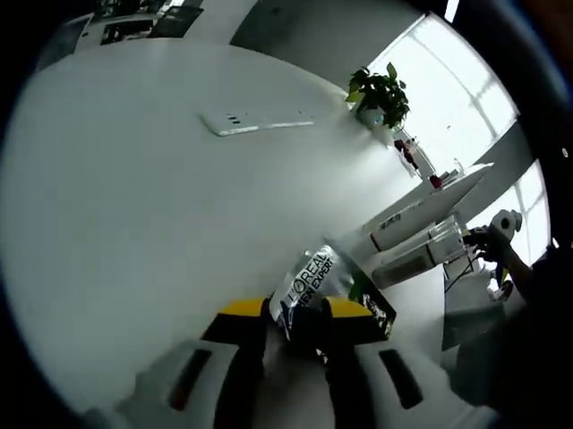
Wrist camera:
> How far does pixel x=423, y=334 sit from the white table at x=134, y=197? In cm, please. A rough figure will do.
Approximately 44 centimeters
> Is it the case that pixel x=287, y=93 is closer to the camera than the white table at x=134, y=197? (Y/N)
N
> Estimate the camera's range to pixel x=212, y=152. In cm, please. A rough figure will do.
Approximately 18 centimeters
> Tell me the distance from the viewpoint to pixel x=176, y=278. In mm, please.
Approximately 103 millimeters
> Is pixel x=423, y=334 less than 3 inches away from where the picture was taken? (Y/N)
N
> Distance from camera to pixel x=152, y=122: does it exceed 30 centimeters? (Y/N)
N
